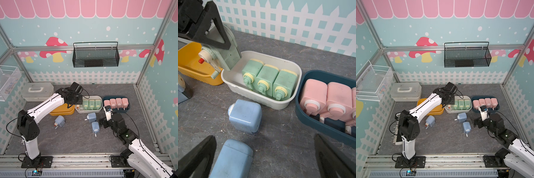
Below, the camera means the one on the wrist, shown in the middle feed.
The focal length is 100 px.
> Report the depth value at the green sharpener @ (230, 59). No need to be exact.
252 mm
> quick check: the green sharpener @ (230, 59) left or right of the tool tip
left
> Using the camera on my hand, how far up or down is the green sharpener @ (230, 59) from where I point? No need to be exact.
up 32 mm
